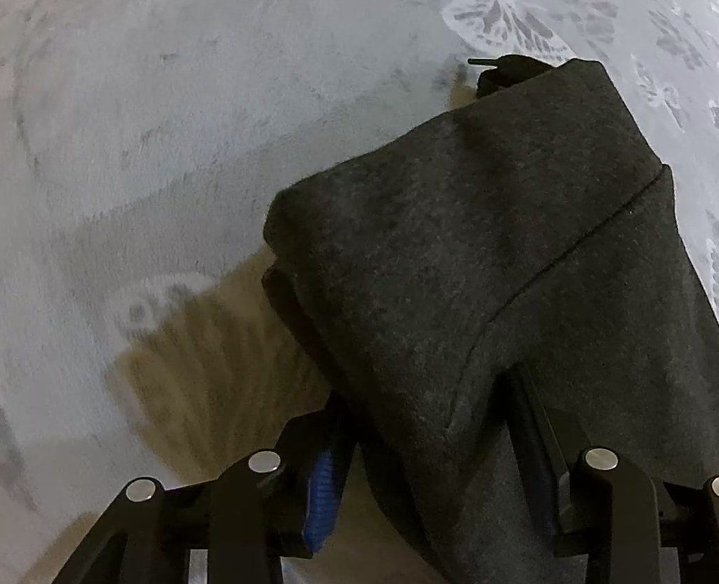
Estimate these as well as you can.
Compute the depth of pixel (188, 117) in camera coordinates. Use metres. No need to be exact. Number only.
0.13
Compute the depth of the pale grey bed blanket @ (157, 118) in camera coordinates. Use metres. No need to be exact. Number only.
0.12
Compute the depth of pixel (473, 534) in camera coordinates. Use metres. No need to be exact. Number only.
0.10
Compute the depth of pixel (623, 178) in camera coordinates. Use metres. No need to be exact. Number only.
0.12
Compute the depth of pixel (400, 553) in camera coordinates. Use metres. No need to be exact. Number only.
0.12
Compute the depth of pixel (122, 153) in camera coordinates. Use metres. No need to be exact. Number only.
0.12
